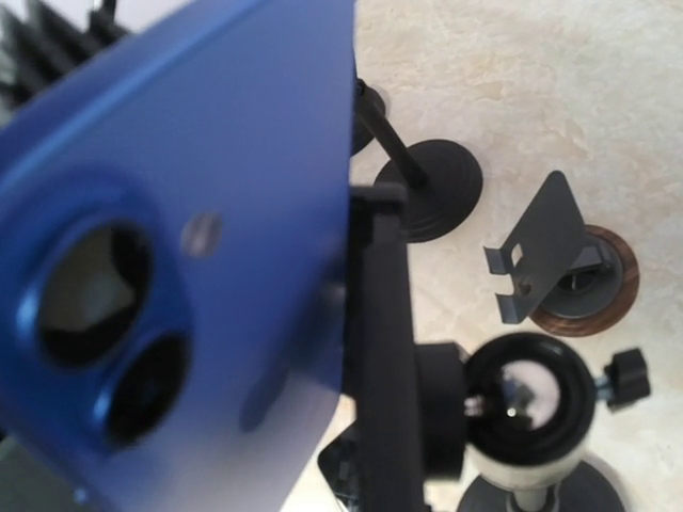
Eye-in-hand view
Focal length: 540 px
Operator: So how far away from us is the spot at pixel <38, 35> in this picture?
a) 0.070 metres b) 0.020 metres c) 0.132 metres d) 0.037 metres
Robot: a
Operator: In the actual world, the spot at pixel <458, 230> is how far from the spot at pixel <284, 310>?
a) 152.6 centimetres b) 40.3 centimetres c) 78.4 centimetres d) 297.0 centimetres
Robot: b
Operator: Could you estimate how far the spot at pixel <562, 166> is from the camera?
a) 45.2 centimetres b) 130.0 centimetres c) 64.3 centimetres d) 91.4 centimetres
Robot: a
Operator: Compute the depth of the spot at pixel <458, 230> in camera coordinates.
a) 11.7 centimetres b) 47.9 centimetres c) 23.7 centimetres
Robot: b
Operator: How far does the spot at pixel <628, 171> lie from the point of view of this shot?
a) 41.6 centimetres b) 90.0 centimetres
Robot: a
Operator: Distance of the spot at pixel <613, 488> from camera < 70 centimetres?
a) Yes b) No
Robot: a
